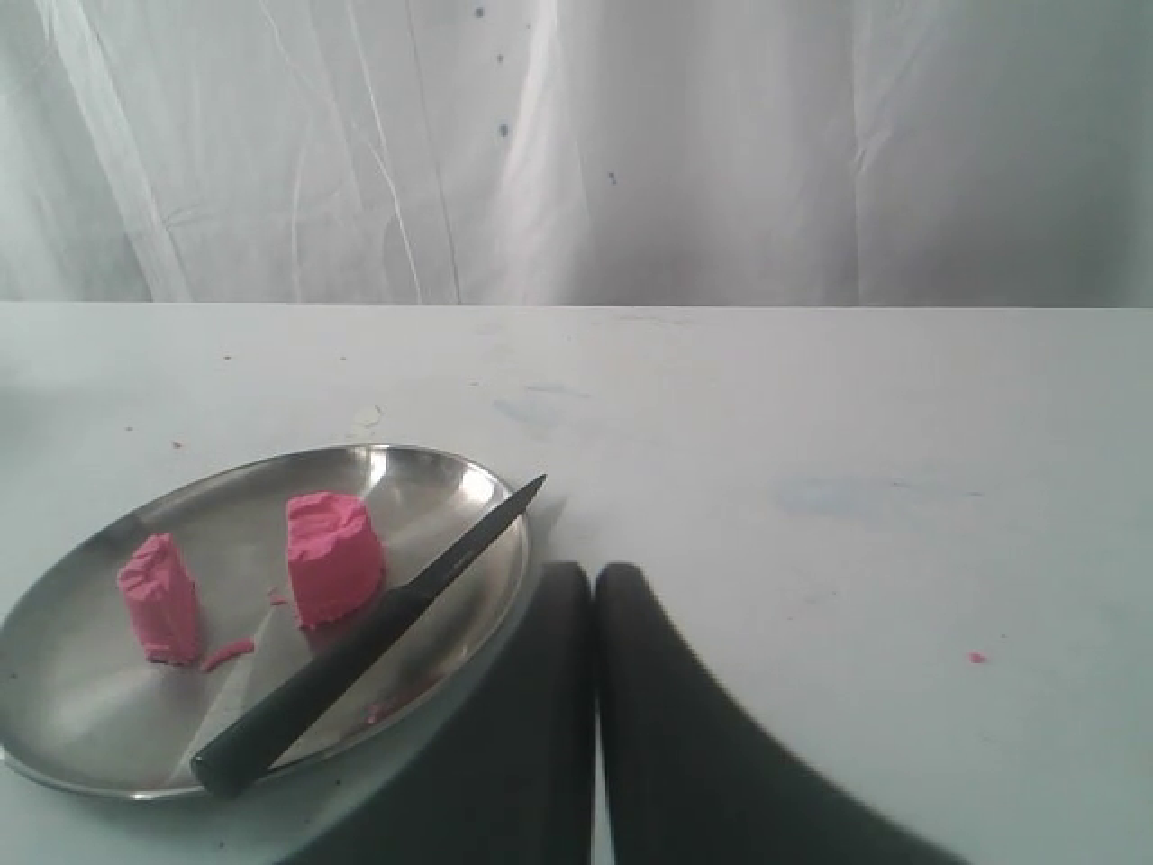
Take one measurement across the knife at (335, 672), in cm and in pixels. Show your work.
Real size ≈ 18.3 cm
Opposite edges: (203, 786), (505, 529)
Size in the image = √((505 − 203)² + (786 − 529)²) = 397 px
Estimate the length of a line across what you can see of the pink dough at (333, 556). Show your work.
Real size ≈ 4.8 cm
Opposite edges: (289, 565), (381, 547)
Size in the image = √((381 − 289)² + (565 − 547)²) = 94 px
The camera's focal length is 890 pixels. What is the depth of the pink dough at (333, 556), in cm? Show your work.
Distance = focal length × real size ÷ size in the image = 890 × 4.8 ÷ 94 = 45.4 cm
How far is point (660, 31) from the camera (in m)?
0.764
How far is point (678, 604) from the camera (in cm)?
42.0
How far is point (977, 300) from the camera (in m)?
0.766
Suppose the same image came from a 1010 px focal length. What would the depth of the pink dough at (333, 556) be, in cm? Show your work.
Distance = focal length × real size ÷ size in the image = 1010 × 4.8 ÷ 94 = 51.6 cm
